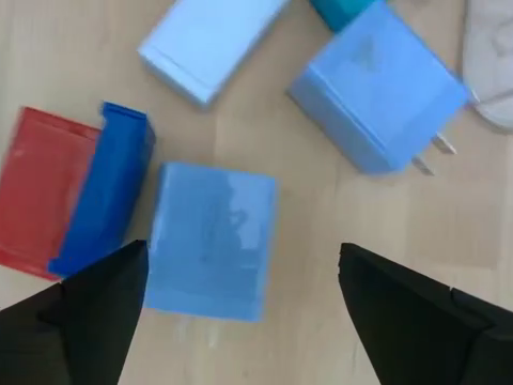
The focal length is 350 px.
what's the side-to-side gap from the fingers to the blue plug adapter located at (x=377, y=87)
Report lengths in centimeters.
right by 5.4 centimeters
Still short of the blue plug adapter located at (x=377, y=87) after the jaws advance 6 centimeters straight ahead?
no
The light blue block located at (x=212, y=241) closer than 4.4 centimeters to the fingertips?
yes
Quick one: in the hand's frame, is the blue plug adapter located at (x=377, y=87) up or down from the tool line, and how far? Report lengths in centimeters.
up by 5.0 centimeters
